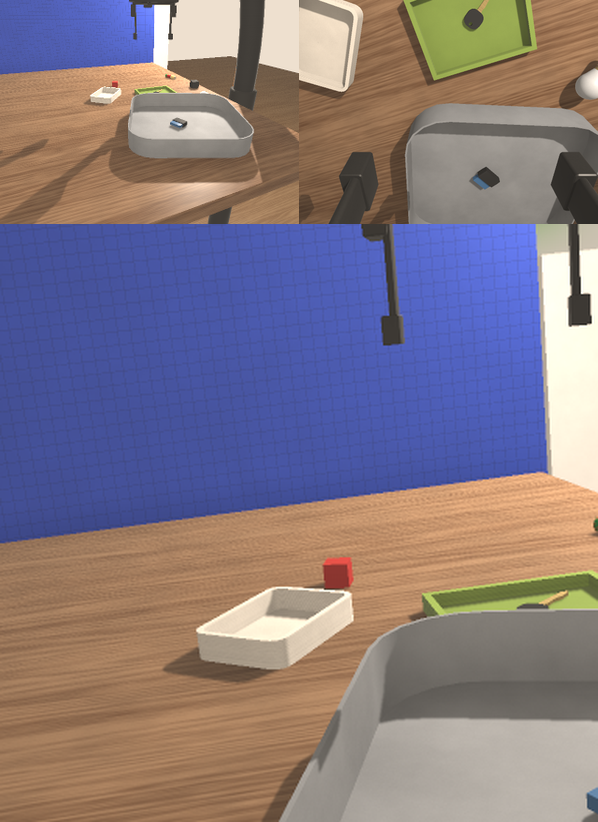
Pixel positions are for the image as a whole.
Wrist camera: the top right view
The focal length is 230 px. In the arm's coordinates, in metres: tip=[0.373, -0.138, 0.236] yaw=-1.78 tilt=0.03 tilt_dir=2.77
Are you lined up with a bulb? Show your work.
Bulb: pixel (588, 84)
Where the gripper would land: (455, 59)
Gap right in the image ~ 0.155 m
Gap up in the image ~ -0.022 m
Image right, in the arm's axes = (cos(yaw), sin(yaw)) = (cos(-1.78), sin(-1.78)) = (-0.208, -0.978)
Image up, in the arm's axes = (-sin(yaw), cos(yaw)) = (0.978, -0.208)
Move = gap right * image right + gap up * image up = 0.155 * (-0.208, -0.978) + (-0.022) * (0.978, -0.208) = (-0.054, -0.147) m
Goal = tip + move = (0.373, -0.138) + (-0.054, -0.147) = (0.319, -0.285) m
Distance to move = sqrt((-0.054)**2 + (-0.147)**2) = 0.157 m
Lined up (within 0.02 m)? 0.157 >= 0.02, so no
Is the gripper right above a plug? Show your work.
Plug: pixel (486, 178)
Where the gripper would land: (455, 59)
Gap right in the image ~ 0.051 m
Gap up in the image ~ -0.189 m
Image right, in the arm's axes = (cos(yaw), sin(yaw)) = (cos(-1.78), sin(-1.78)) = (-0.208, -0.978)
Image up, in the arm's axes = (-sin(yaw), cos(yaw)) = (0.978, -0.208)
Move = gap right * image right + gap up * image up = 0.051 * (-0.208, -0.978) + (-0.189) * (0.978, -0.208) = (-0.195, -0.011) m
Goal = tip + move = (0.373, -0.138) + (-0.195, -0.011) = (0.178, -0.149) m
Distance to move = sqrt((-0.195)**2 + (-0.011)**2) = 0.195 m
Lined up (within 0.02 m)? 0.195 >= 0.02, so no
